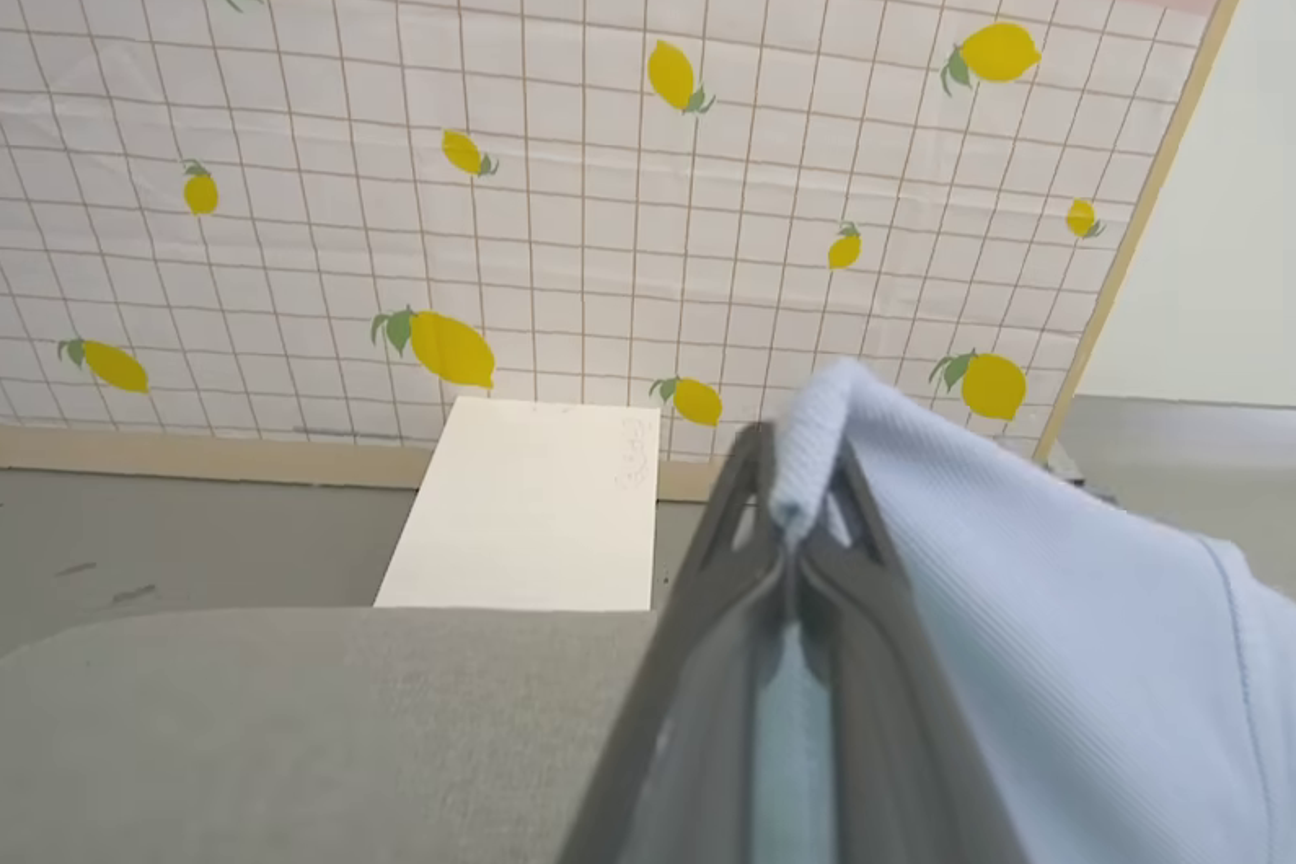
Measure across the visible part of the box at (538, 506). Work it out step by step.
Real size ≈ 22.3 cm
Opposite edges: (415, 500), (654, 513)
Apparent size = √((654 − 415)² + (513 − 500)²) = 239 px
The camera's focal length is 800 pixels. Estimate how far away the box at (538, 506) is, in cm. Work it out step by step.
Depth = focal length × real size / apparent size = 800 × 22.3 / 239 = 74.6 cm
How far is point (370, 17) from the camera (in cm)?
63.6
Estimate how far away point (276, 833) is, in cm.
29.3
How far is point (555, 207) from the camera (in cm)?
74.5
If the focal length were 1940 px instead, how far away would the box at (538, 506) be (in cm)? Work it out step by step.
Depth = focal length × real size / apparent size = 1940 × 22.3 / 239 = 181.0 cm
